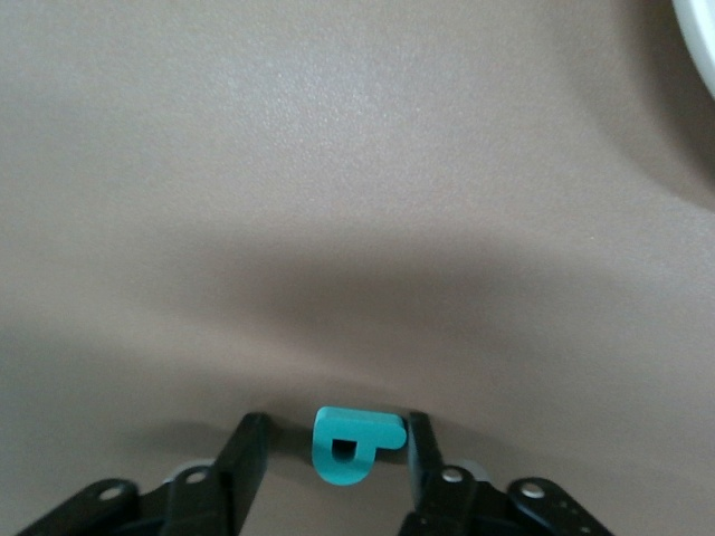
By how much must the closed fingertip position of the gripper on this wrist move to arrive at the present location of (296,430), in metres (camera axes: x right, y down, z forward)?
(-0.012, -0.007, -0.013)

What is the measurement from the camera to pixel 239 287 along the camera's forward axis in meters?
0.143

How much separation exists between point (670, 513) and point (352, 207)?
0.156m

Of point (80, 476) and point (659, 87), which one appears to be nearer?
point (659, 87)

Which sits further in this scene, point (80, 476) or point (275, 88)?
point (80, 476)

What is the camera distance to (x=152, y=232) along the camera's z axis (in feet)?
0.460

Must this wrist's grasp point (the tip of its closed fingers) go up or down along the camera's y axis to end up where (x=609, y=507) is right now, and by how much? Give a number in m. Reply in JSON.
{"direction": "down", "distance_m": 0.022}

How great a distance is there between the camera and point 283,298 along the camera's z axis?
0.469ft

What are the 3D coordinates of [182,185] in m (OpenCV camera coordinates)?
(-0.057, -0.028, 0.137)

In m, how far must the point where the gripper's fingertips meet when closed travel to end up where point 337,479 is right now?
0.019

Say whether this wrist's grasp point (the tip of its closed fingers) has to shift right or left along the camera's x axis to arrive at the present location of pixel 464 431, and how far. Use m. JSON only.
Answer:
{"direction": "right", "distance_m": 0.046}

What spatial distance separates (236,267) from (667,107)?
0.466ft

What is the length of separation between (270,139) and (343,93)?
0.026 meters

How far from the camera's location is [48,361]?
14.9 centimetres

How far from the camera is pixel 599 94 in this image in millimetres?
129

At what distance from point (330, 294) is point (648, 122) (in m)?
0.111

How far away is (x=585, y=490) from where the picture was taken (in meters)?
0.153

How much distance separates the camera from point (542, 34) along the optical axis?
0.127 m

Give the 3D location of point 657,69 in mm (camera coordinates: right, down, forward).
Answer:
(88, -60, 128)

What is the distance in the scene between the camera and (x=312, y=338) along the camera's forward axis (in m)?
0.145

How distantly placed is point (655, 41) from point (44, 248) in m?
0.201

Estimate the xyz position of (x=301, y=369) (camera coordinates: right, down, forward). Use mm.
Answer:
(-20, 33, 147)

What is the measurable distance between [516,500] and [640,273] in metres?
0.084

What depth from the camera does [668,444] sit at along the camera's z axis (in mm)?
149
